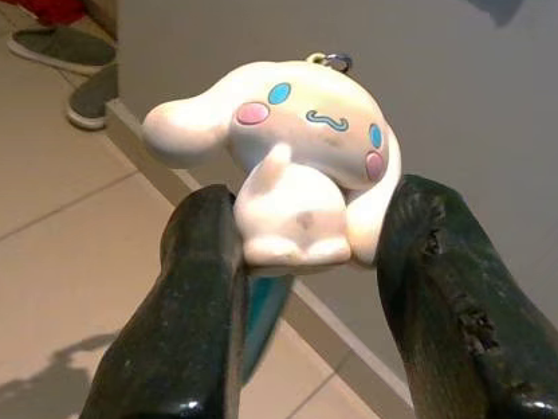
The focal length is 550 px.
i need the depth for the white rubber puppy-shaped keychain charm @ column 283, row 156
Roughly is fine.
It's about 90 mm away.
Between the white rubber puppy-shaped keychain charm @ column 283, row 156 and the spot at column 360, row 365, how far is it? Roughly is fine.
Estimated: 819 mm.
Find the real distance, not the image one, between the spot at column 177, row 233 and the spot at column 58, row 218. Roughly is fine.
Approximately 981 mm.
What's the range from the camera to the spot at column 431, row 224? Roughly is fine.
Around 79 mm.
Checking: how far is the spot at column 177, row 233 from my camera right now? Roughly is fine.
I'd estimate 80 mm.
From the camera's point of view, which is nearer: the spot at column 360, row 365 or the spot at column 199, row 308?
Looks like the spot at column 199, row 308.
distance the spot at column 431, row 224 and the spot at column 199, row 308
Roughly is fine.
Best guess: 36 mm.
